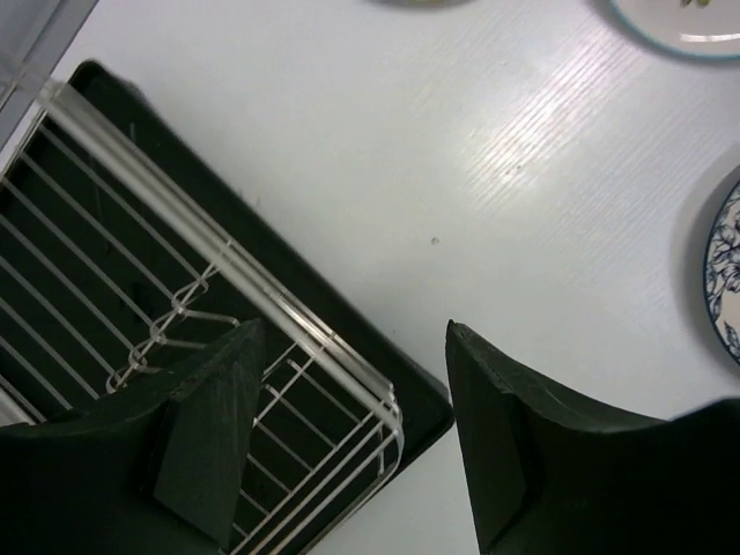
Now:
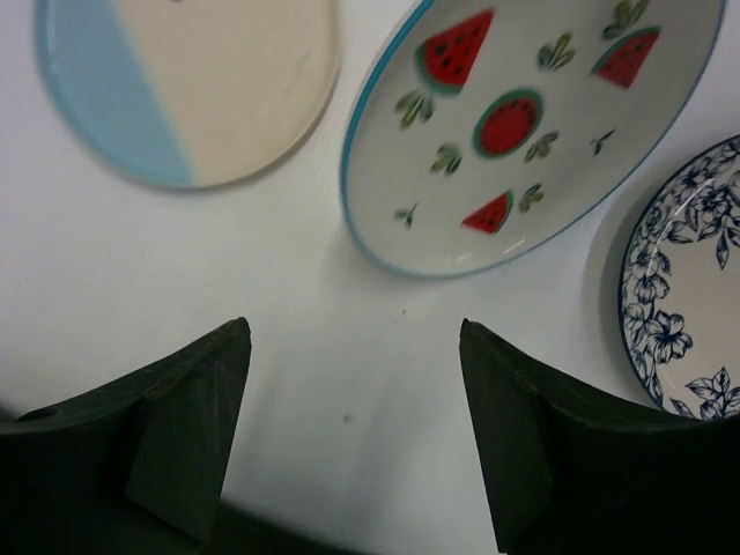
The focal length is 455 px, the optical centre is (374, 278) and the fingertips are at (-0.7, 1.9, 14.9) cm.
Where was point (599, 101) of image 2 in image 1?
out of view
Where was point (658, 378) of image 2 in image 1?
[721, 305]
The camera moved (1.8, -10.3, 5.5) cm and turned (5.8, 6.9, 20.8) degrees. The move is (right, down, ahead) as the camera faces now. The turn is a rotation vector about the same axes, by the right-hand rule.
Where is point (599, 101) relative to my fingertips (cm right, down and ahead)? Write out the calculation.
Same point in image 1: out of view, so can't triangulate
Estimated depth: about 23.0 cm
Right of the camera: about 11.5 cm
Down from the camera: about -9.1 cm
From the fingertips = (right, down, depth) - fingertips = (11.5, -9.1, 23.0) - (-0.7, 1.9, 14.9) = (12.2, -11.0, 8.1) cm
Is that point where the fingertips would close? no
